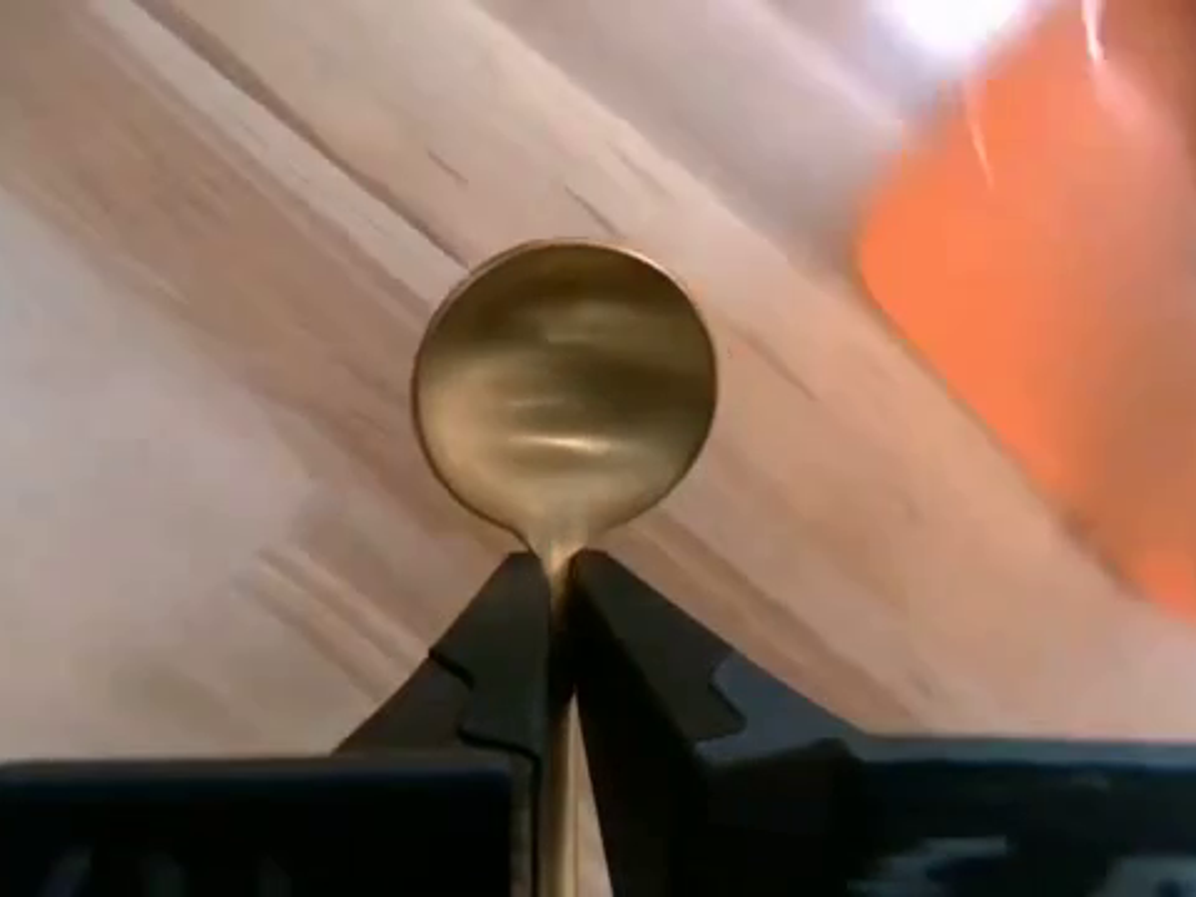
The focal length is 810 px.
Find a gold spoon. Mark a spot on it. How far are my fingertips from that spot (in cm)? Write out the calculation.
Where the fingertips would meet: pixel (562, 586), depth ≈ 10.9 cm
Gold spoon: pixel (564, 365), depth ≈ 10.9 cm
Ahead = object depth - fingertip depth = 10.9 - 10.9 = 0.0 cm
Right of the fingertips ≈ 0.0 cm
Down from the fingertips ≈ -3.0 cm
Distance = sqrt(ahead^2 + right^2 + down^2) = sqrt(0.0^2 + 0.0^2 + (-3.0)^2) = 3.0 cm
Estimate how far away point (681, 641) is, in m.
0.077
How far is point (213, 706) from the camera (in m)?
0.136
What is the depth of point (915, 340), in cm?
16.3
